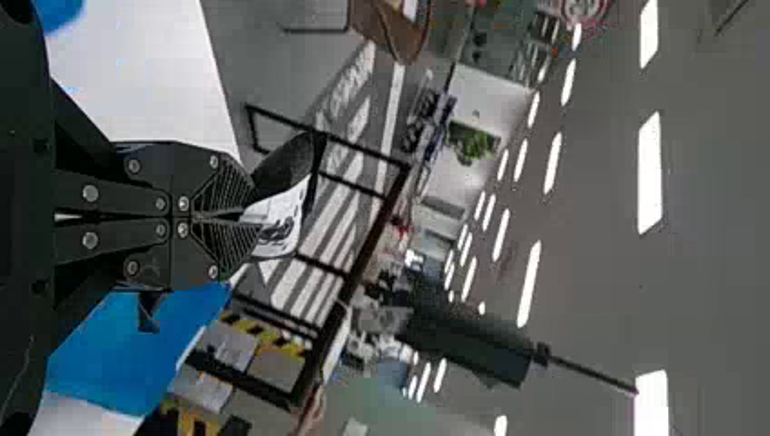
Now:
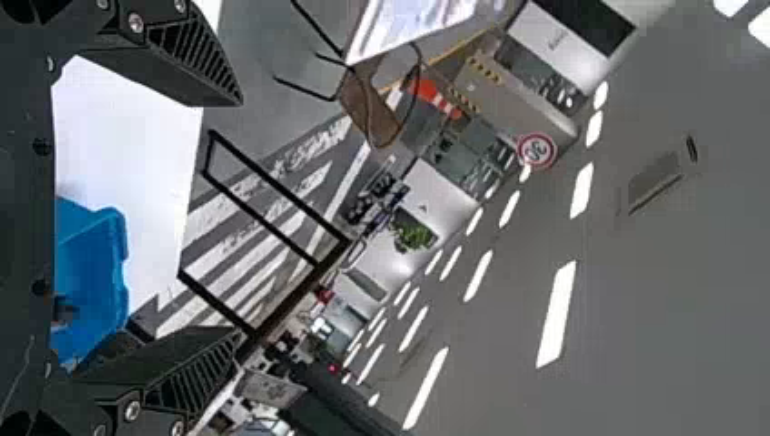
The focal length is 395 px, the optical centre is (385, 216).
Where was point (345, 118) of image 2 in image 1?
[368, 46]
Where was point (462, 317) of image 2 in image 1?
[547, 207]
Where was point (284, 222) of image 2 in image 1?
[346, 170]
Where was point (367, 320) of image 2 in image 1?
[454, 240]
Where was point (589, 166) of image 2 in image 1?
[651, 1]
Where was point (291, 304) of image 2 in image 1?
[373, 239]
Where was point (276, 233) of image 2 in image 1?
[343, 182]
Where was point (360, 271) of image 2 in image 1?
[433, 196]
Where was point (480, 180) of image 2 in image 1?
[528, 64]
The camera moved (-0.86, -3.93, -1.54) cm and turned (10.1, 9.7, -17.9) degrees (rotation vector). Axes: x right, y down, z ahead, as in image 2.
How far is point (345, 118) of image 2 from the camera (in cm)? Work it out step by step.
In image 1: (368, 46)
Lens distortion: small
With the camera's turn undone = (368, 46) rotated by (-10.1, -9.7, 17.9) degrees = (344, 114)
Shift in y = 114 - 118 = -4 px, too small to triangulate
Depth by eye ≈ 390.8 cm
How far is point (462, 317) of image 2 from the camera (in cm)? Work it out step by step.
In image 1: (547, 207)
Lens distortion: small
With the camera's turn undone = (547, 207) rotated by (-10.1, -9.7, 17.9) degrees = (461, 314)
Shift in y = 314 - 317 = -3 px, too small to triangulate
Depth by eye ≈ 596.5 cm
